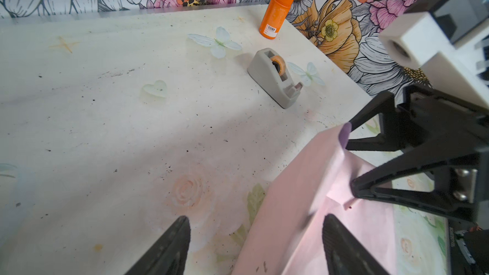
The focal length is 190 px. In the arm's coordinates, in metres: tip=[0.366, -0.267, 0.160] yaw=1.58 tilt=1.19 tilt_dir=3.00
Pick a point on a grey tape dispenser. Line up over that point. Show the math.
Grey tape dispenser: pixel (267, 70)
Spot straight below the gripper: (206, 259)
Error right in the picture ≈ 0.065 m
Error up in the picture ≈ 0.288 m
Picture right, in the arm's axes = (cos(yaw), sin(yaw)) = (cos(1.58), sin(1.58)) = (-0.009, 1.000)
Picture up, in the arm's axes = (-sin(yaw), cos(yaw)) = (-1.000, -0.009)
Move = error right * picture right + error up * picture up = 0.065 * (-0.009, 1.000) + 0.288 * (-1.000, -0.009) = (-0.289, 0.062) m
Goal = tip + move = (0.366, -0.267) + (-0.289, 0.062) = (0.077, -0.205) m
Distance to move = sqrt((-0.289)^2 + 0.062^2) = 0.296 m
Lined up to begin with (within 0.02 m)? 0.296 >= 0.02, so no
